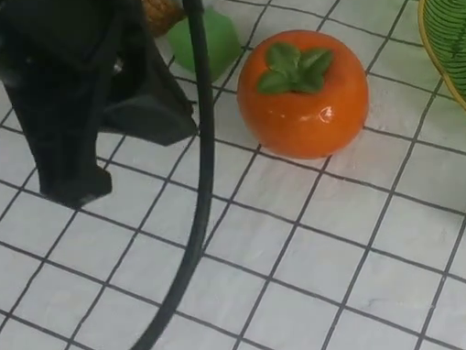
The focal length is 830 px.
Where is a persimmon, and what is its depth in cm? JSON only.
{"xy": [304, 79], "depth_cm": 49.9}
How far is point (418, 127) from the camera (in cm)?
53.7
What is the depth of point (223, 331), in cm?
48.5
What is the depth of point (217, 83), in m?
0.589
